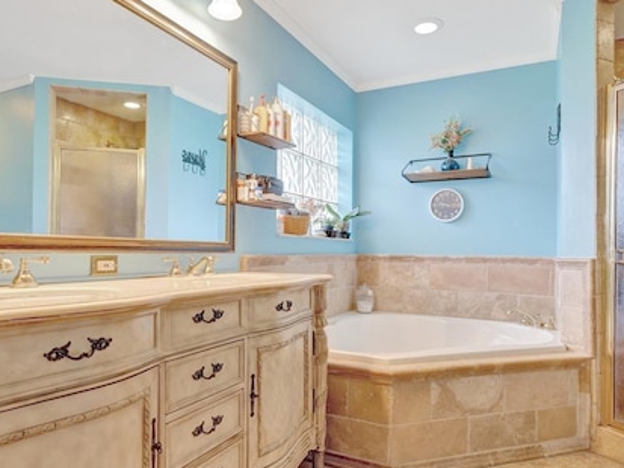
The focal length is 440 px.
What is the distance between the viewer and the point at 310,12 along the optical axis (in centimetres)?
273

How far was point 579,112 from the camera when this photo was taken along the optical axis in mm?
2545

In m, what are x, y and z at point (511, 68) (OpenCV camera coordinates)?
(1.49, -1.24, 3.36)

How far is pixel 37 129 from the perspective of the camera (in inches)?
56.9

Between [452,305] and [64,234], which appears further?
[452,305]

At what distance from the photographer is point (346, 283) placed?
3510mm

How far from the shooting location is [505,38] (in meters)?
3.06

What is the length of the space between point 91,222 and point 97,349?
0.75 metres

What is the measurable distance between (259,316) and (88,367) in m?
0.68

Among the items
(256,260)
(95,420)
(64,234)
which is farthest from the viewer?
(256,260)

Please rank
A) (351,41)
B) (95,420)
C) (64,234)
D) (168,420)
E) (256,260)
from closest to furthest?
(95,420)
(168,420)
(64,234)
(256,260)
(351,41)

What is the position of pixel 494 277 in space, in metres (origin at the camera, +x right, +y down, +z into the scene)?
(1.35, 0.32, 3.26)

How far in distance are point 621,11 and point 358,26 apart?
1.53 meters

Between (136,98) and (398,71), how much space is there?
2.43 metres

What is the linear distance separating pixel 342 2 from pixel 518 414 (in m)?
2.48

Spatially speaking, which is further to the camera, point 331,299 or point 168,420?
point 331,299

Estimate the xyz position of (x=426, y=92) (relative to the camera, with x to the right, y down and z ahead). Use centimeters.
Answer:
(93, -115, 362)

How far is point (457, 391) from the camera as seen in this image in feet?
7.00

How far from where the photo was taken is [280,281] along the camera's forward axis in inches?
65.5

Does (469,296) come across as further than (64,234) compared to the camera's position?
Yes

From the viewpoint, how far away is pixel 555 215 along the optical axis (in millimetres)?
3164

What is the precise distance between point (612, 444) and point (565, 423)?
223 mm

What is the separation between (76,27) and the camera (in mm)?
1575
